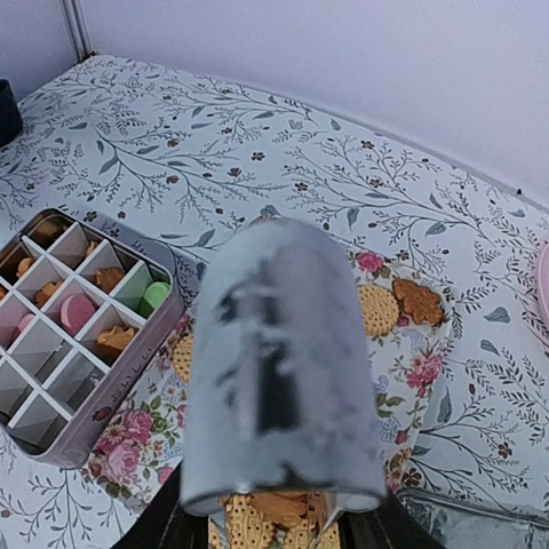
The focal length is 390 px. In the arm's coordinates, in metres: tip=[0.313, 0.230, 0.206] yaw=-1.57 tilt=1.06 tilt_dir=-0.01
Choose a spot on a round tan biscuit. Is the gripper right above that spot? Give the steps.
Round tan biscuit: at (381, 309)
Going straight down, the gripper lands at: (271, 471)
Error right in the picture ≈ 0.099 m
Error up in the picture ≈ 0.152 m
Picture right, in the arm's axes = (cos(yaw), sin(yaw)) = (cos(-1.57), sin(-1.57)) = (0.001, -1.000)
Picture up, in the arm's axes = (-sin(yaw), cos(yaw)) = (1.000, 0.001)
Move = error right * picture right + error up * picture up = 0.099 * (0.001, -1.000) + 0.152 * (1.000, 0.001) = (0.152, -0.099) m
Target = tip + move = (0.313, 0.230) + (0.152, -0.099) = (0.465, 0.131) m
Length of the move = sqrt(0.152^2 + (-0.099)^2) = 0.181 m
Lined up (within 0.02 m)? 0.181 >= 0.02, so no
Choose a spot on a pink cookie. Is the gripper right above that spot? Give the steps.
Pink cookie: at (78, 309)
Going straight down, the gripper lands at: (271, 471)
Error right in the picture ≈ -0.157 m
Error up in the picture ≈ 0.140 m
Picture right, in the arm's axes = (cos(yaw), sin(yaw)) = (cos(-1.57), sin(-1.57)) = (0.001, -1.000)
Picture up, in the arm's axes = (-sin(yaw), cos(yaw)) = (1.000, 0.001)
Move = error right * picture right + error up * picture up = -0.157 * (0.001, -1.000) + 0.140 * (1.000, 0.001) = (0.140, 0.157) m
Target = tip + move = (0.313, 0.230) + (0.140, 0.157) = (0.453, 0.387) m
Length of the move = sqrt(0.140^2 + 0.157^2) = 0.210 m
Lined up (within 0.02 m)? 0.210 >= 0.02, so no
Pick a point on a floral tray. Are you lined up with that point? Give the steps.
Floral tray: at (136, 452)
Going straight down, the gripper lands at: (271, 471)
Error right in the picture ≈ -0.103 m
Error up in the picture ≈ 0.034 m
Picture right, in the arm's axes = (cos(yaw), sin(yaw)) = (cos(-1.57), sin(-1.57)) = (0.001, -1.000)
Picture up, in the arm's axes = (-sin(yaw), cos(yaw)) = (1.000, 0.001)
Move = error right * picture right + error up * picture up = -0.103 * (0.001, -1.000) + 0.034 * (1.000, 0.001) = (0.034, 0.103) m
Target = tip + move = (0.313, 0.230) + (0.034, 0.103) = (0.347, 0.333) m
Length of the move = sqrt(0.034^2 + 0.103^2) = 0.108 m
Lined up (within 0.02 m)? 0.108 >= 0.02, so no
